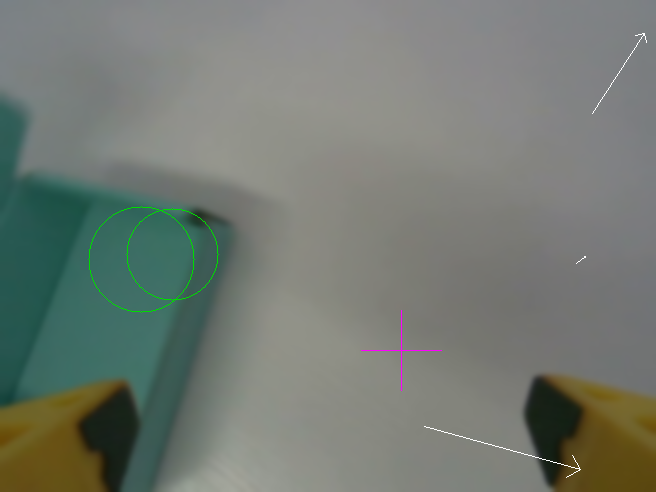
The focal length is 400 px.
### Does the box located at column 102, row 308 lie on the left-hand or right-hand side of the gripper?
left

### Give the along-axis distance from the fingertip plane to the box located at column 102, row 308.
approximately 12.4 cm

